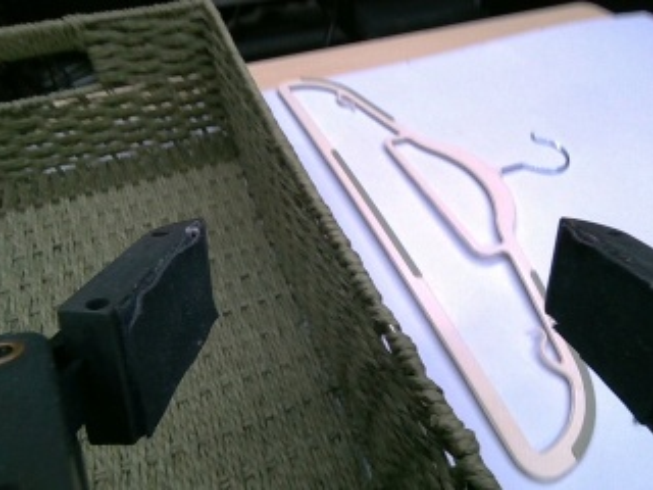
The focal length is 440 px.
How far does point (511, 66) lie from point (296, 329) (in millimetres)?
419

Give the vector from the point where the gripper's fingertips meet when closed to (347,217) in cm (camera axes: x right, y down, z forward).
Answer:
(0.6, -1.7, 23.6)

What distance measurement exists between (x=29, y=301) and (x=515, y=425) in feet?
0.994

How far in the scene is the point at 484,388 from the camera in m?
0.251

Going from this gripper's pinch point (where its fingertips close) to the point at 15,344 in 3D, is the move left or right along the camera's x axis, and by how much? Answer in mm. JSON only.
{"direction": "left", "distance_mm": 58}

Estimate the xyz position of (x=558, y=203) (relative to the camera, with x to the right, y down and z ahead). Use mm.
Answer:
(192, -35, 354)

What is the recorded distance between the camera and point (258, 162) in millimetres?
285

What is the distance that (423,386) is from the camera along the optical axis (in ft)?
0.428

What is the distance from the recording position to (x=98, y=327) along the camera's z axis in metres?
0.070

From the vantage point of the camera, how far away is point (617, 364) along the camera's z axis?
0.079m

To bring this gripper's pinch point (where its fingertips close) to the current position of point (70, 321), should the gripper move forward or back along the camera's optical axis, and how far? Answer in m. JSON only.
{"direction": "back", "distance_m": 0.037}

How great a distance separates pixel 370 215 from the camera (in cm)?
34.4

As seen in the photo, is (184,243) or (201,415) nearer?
(184,243)

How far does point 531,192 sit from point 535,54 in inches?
10.36

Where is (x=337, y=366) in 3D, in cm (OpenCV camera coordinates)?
(0.6, 6.3, 23.1)

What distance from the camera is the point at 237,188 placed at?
357 mm

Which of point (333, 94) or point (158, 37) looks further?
point (333, 94)

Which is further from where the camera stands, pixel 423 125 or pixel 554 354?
pixel 423 125

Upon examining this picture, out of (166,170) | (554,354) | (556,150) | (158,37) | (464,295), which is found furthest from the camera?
(556,150)

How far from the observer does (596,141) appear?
16.16 inches

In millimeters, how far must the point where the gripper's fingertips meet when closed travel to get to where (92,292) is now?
60

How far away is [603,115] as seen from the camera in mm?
440

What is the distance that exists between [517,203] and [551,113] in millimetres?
153

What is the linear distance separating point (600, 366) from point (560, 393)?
0.640ft

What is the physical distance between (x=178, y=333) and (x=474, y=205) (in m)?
0.307

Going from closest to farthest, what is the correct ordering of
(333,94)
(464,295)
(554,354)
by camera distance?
1. (554,354)
2. (464,295)
3. (333,94)

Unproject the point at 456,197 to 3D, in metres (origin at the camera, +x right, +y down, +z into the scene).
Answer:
(0.107, -0.039, 0.359)
